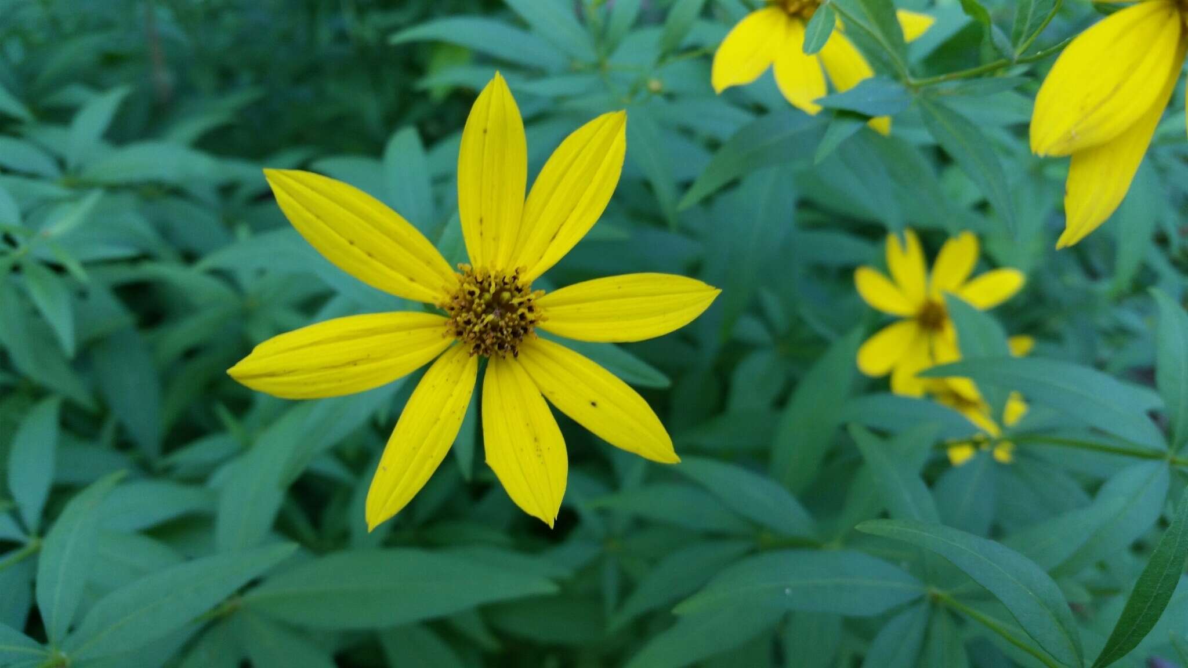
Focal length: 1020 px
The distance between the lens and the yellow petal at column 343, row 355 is 109 millimetres.
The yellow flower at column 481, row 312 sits 118 millimetres from the camera.
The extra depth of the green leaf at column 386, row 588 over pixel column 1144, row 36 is 31 millimetres.
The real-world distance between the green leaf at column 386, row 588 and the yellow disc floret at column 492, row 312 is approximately 42 millimetres.
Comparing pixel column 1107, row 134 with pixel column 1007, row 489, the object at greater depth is pixel column 1007, row 489.
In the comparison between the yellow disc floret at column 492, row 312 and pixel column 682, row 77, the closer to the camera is the yellow disc floret at column 492, row 312.
